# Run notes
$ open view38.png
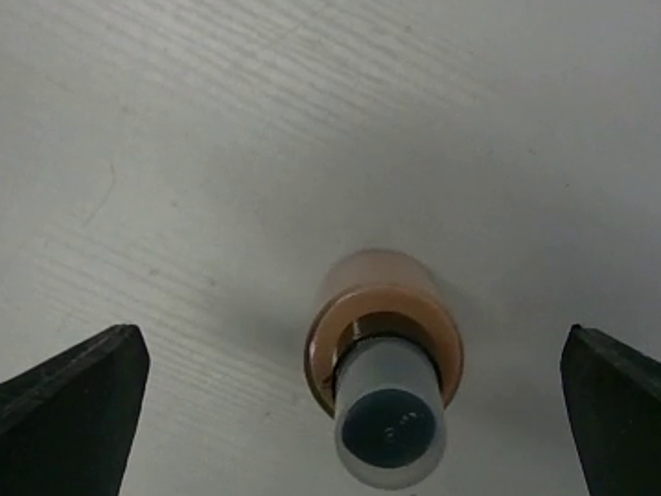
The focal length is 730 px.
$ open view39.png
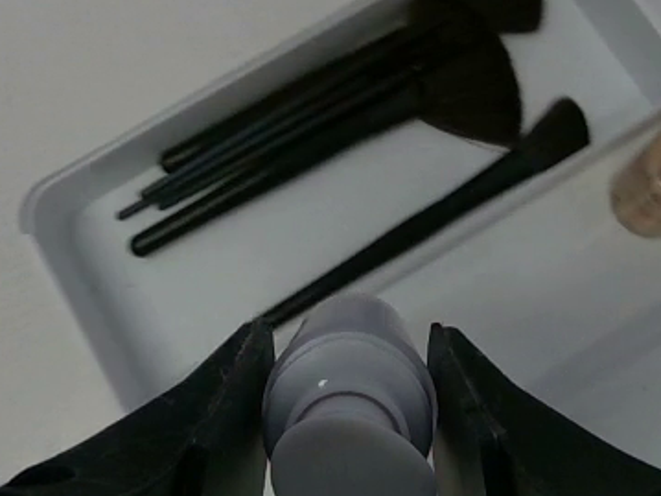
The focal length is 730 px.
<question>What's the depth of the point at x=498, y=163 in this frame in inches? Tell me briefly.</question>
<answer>About 12.2 inches.</answer>
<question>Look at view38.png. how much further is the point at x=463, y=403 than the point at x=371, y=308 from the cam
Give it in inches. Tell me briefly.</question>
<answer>Around 2.2 inches deeper.</answer>
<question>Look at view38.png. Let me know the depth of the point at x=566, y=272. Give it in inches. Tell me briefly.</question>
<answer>8.2 inches or so.</answer>
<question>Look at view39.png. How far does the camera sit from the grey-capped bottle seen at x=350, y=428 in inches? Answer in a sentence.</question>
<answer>The grey-capped bottle seen at x=350, y=428 sits about 3.9 inches away.</answer>
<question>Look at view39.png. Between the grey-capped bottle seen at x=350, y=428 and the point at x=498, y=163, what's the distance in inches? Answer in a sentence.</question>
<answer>They're about 9.1 inches apart.</answer>
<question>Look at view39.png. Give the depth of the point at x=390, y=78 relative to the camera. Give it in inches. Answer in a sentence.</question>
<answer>Its depth is about 12.3 inches.</answer>
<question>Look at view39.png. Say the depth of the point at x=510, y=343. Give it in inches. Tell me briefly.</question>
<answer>Approximately 11.9 inches.</answer>
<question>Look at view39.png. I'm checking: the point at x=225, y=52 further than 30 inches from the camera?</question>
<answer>nope</answer>
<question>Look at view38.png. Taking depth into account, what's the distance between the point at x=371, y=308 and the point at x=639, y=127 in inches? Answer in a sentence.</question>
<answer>The distance is about 4.0 inches.</answer>
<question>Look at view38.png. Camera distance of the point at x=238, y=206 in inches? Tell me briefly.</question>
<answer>Estimated at 8.2 inches.</answer>
